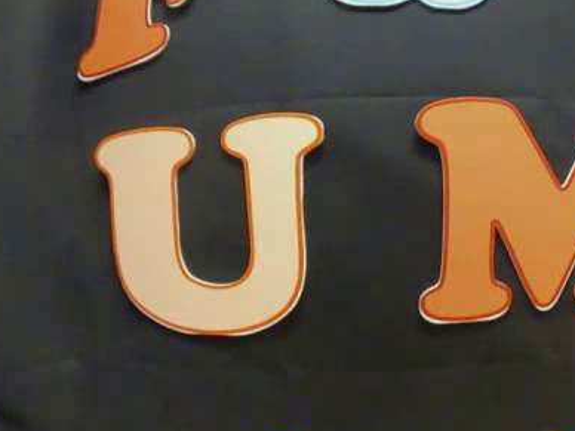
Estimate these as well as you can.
<question>In this picture, how far from the camera is point <162, 325>, in centimetres?</question>
<answer>66.0</answer>
<question>Which is farther out, point <88, 296> or point <574, 348>?</question>
<answer>point <88, 296></answer>
<question>Is point <467, 34> more than 90 centimeters from where the picture was taken?</question>
<answer>no</answer>
<question>What's the distance to point <171, 399> from the camera position, in centimetres?</question>
<answer>66.6</answer>
<question>Report the depth value at point <27, 248>. Use centimetres.</question>
<answer>68.2</answer>
<question>the camera and point <206, 88> less than 100 centimeters apart?</question>
<answer>yes</answer>
